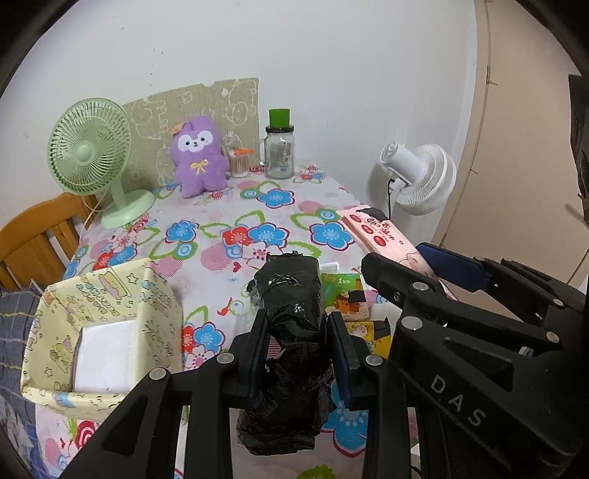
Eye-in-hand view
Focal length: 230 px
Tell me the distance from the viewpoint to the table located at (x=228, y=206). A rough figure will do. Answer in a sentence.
Seen from the camera, the table located at (x=228, y=206) lies at a depth of 47 centimetres.
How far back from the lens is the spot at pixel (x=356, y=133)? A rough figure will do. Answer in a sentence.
Relative to the camera, the spot at pixel (x=356, y=133) sits at a depth of 71 centimetres.
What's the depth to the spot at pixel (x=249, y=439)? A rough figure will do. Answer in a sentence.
The camera sees the spot at pixel (x=249, y=439) at a depth of 8 centimetres.
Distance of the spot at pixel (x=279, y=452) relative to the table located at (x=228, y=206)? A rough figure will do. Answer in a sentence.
The estimated distance from the spot at pixel (x=279, y=452) to the table located at (x=228, y=206) is 47 centimetres.
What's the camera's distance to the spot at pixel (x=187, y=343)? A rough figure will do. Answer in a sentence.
The depth of the spot at pixel (x=187, y=343) is 24 centimetres.
